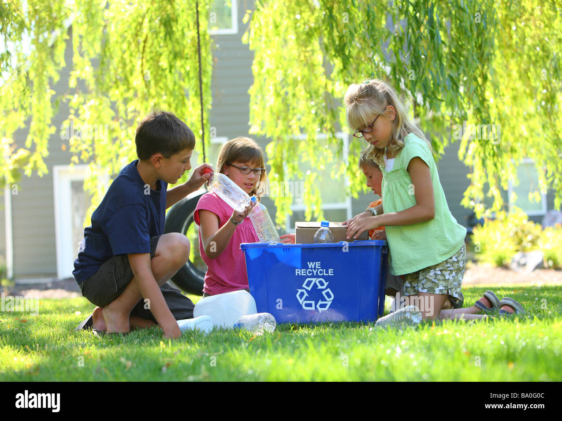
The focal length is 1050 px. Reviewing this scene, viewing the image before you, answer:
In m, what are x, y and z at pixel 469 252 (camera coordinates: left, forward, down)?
(-4.44, 24.63, 0.99)

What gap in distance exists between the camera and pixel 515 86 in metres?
11.7

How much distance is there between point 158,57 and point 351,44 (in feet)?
9.43

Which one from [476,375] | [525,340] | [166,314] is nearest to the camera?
[476,375]

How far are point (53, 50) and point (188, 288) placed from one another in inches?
159

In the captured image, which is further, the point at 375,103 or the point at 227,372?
the point at 375,103

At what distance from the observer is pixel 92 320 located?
7.04 meters

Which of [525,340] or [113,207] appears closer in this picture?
[525,340]

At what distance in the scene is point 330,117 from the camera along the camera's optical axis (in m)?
11.8

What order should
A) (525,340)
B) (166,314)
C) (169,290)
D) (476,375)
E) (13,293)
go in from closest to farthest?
(476,375)
(525,340)
(166,314)
(169,290)
(13,293)

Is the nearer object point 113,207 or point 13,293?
point 113,207

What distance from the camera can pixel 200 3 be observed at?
40.0 ft

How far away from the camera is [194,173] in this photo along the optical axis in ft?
23.5

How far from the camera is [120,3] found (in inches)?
488

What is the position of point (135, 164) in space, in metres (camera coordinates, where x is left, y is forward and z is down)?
(0.95, 6.82, -0.30)

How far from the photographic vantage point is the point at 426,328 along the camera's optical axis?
5376 millimetres

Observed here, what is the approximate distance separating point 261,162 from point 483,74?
3227mm

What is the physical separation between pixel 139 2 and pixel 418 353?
8.54m

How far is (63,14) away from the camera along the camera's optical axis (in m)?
12.0

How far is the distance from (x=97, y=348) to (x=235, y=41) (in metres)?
16.8

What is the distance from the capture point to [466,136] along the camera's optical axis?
12.0m

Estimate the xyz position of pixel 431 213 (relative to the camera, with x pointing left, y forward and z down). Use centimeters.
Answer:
(-92, 636, 2)

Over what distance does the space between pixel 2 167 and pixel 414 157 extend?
9987 millimetres
